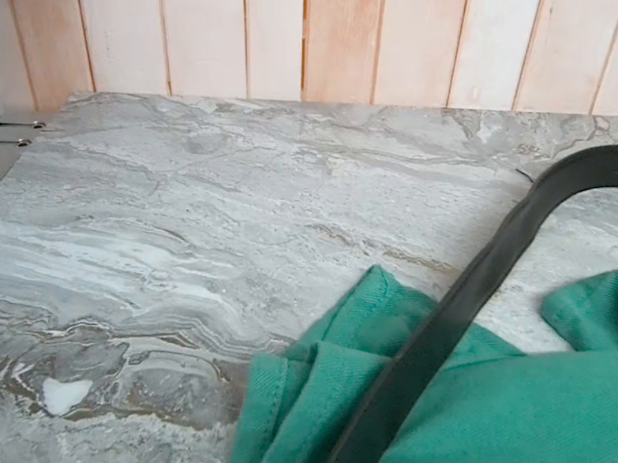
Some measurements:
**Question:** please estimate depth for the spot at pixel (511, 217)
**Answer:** It's roughly 11.9 inches from the lens.

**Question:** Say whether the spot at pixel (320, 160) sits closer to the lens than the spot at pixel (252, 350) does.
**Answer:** No

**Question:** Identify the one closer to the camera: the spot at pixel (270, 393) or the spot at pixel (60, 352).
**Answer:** the spot at pixel (270, 393)

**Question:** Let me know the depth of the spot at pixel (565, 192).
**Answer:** Its depth is about 14.4 inches.

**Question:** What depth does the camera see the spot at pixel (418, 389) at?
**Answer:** Roughly 9.2 inches.

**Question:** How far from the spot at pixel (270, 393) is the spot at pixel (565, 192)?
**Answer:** Around 10.3 inches, point to point.

